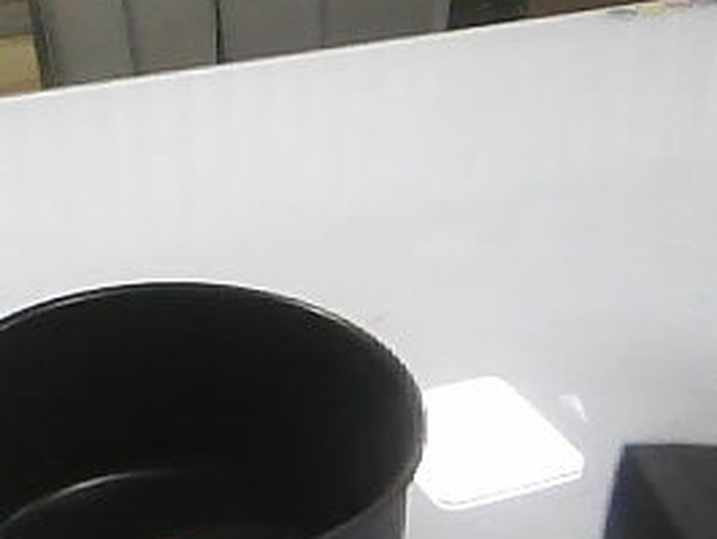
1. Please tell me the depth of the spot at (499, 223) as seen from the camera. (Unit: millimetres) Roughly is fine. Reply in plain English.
Approximately 772 millimetres.
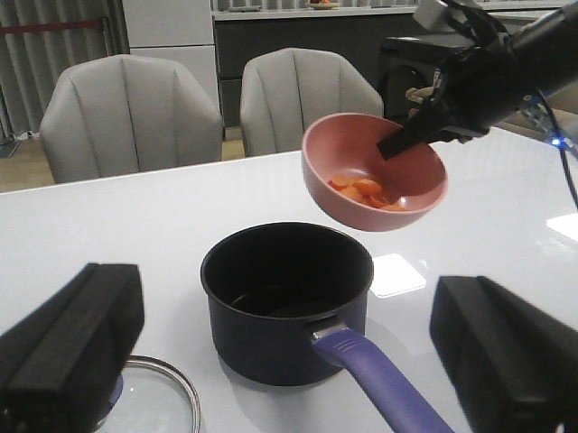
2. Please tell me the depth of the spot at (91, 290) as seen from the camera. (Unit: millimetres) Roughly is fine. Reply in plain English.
Approximately 102 millimetres.
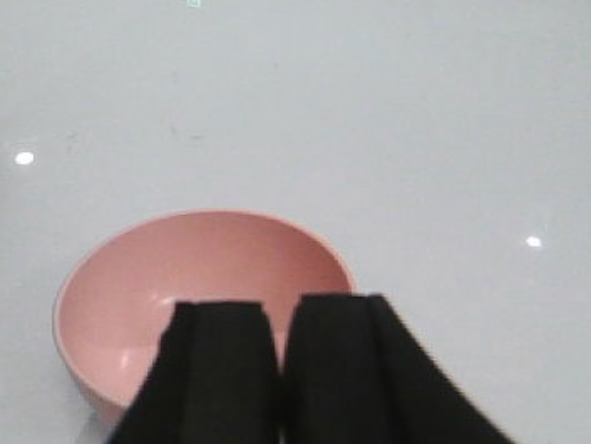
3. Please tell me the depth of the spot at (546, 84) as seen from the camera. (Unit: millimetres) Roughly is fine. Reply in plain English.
Approximately 666 millimetres.
